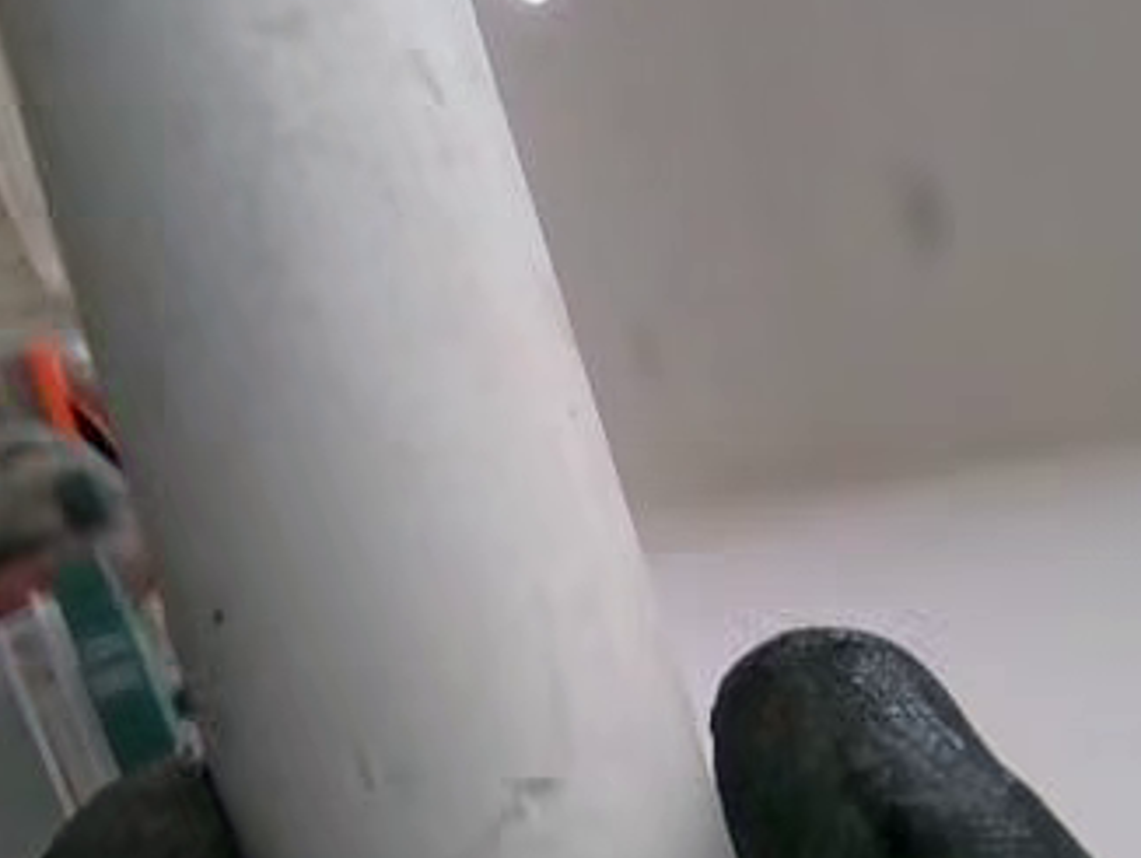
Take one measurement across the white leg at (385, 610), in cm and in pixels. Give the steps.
Physical span ≈ 2.7 cm
Edge pixels: (189, 668), (630, 540)
Span in the image = √((630 - 189)² + (668 - 540)²) = 459 px
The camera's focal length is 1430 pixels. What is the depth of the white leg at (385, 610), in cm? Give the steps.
Distance = focal length × physical span / span in the image = 1430 × 2.7 / 459 = 8.4 cm
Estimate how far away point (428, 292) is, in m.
0.077
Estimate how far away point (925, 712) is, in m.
0.078
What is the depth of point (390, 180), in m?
0.077
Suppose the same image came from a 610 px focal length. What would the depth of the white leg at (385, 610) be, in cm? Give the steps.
Distance = focal length × physical span / span in the image = 610 × 2.7 / 459 = 3.6 cm
